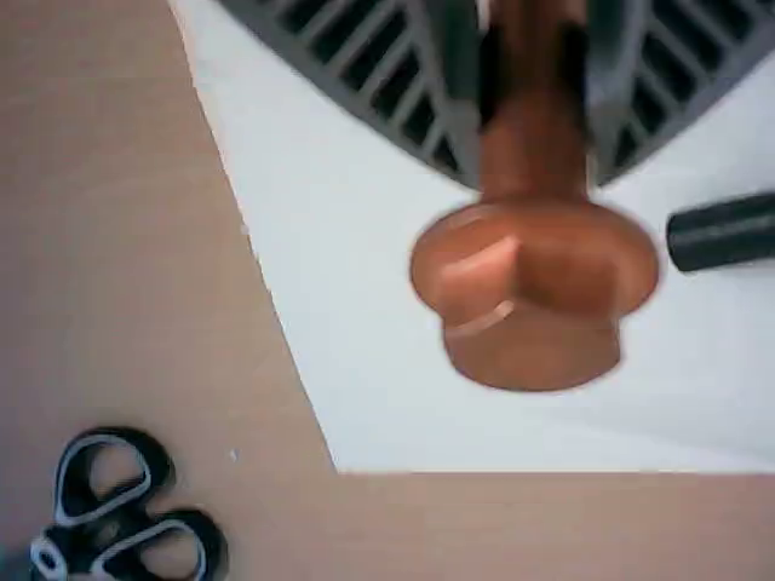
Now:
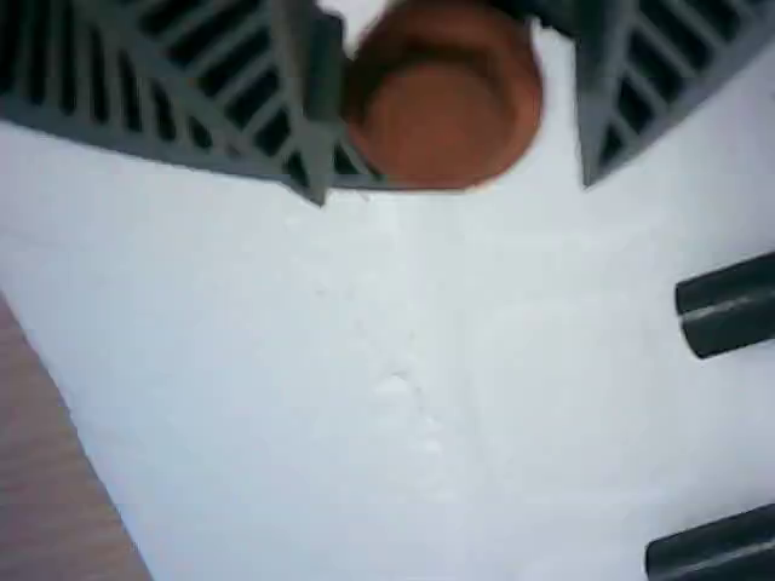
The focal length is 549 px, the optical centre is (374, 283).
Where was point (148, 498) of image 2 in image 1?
out of view
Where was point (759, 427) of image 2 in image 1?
out of view
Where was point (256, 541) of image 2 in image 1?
out of view
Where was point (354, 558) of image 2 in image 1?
out of view
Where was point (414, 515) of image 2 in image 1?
out of view
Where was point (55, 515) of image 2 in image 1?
out of view
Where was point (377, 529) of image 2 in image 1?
out of view
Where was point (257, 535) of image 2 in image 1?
out of view
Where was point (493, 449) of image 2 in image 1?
out of view
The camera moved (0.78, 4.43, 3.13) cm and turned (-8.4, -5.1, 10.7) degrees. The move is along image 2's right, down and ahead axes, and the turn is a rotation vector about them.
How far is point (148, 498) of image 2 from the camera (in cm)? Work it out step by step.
Same point in image 1: out of view, so can't triangulate
Depth ≈ 21.2 cm
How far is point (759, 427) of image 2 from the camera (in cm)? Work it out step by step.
Same point in image 1: out of view, so can't triangulate
Depth ≈ 28.6 cm
